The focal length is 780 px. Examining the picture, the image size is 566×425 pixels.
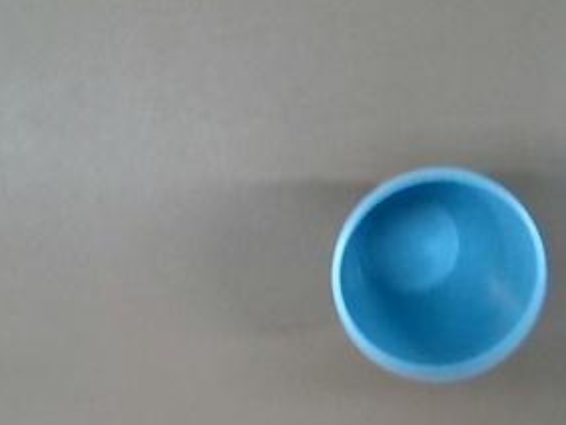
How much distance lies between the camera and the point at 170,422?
0.388 metres

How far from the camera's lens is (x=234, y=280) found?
38.2cm

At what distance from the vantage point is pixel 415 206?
0.368 m

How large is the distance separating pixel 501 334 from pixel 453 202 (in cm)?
7.6

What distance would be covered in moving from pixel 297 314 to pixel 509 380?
11.1 cm

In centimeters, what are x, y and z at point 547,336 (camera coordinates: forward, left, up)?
(37.6, -13.1, -6.1)

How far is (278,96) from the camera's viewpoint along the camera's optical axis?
375 millimetres

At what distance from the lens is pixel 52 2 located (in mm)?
378

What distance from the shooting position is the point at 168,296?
38.4 centimetres

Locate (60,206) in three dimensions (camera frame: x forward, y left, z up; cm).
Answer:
(38.4, 10.9, 0.2)

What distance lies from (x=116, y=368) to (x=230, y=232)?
0.299ft

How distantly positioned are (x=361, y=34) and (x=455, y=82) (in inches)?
1.94

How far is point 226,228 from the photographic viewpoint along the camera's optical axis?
0.381 m

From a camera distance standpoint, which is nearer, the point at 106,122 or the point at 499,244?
the point at 499,244

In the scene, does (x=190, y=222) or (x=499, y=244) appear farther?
(x=190, y=222)

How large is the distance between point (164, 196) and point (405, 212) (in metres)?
0.117

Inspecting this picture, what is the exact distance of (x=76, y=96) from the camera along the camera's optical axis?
38.0 centimetres

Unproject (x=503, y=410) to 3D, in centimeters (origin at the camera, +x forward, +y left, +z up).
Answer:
(38.0, -11.1, -9.9)

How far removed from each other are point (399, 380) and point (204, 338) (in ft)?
0.330

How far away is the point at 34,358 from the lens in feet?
1.279

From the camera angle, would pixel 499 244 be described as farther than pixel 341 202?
No
